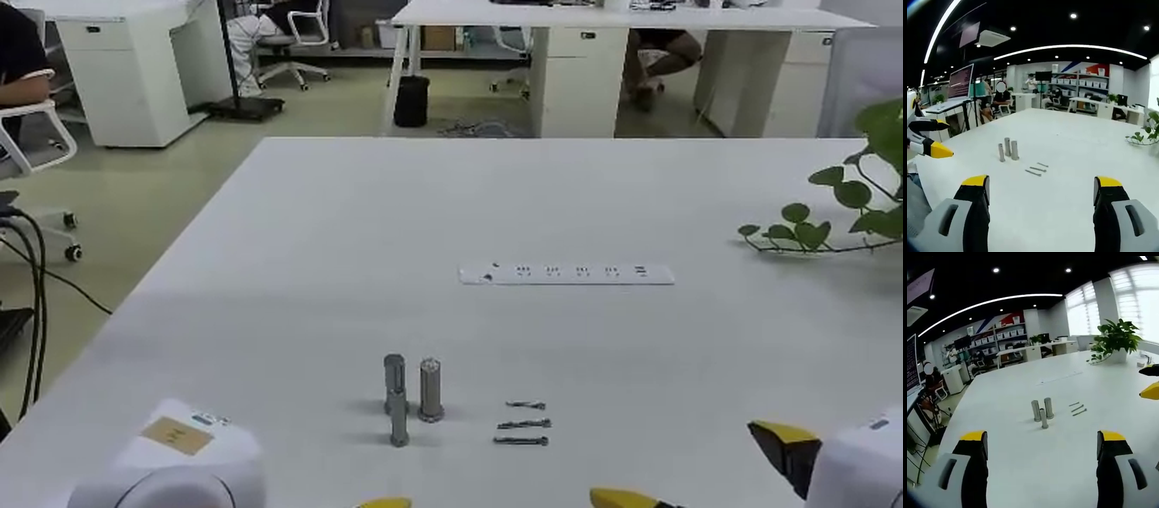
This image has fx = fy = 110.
**Question:** So how far away from us is the spot at pixel 1020,82 in this picture? Tell me briefly.
**Answer:** Estimated at 5.95 m.

**Question:** i need the depth for the metal pins at 1007,149
Tell me briefly.
**Answer:** I'd say 0.37 m.

**Question:** Which is closer: the spot at pixel 983,191, the spot at pixel 1112,87? Tell me briefly.
**Answer:** The spot at pixel 983,191 is nearer.

**Question:** I want to know how far the metal pins at 1007,149 is from the spot at pixel 1045,136. Tell me briefly.
**Answer:** Straight line: 0.23 m.

**Question:** Determine whether the spot at pixel 1029,97 is located at a distance greater than 3 m from the camera. True or false?
**Answer:** True.

**Question:** What distance separates the spot at pixel 988,113 from the camera? Tell me briefly.
**Answer:** Looks like 2.23 m.

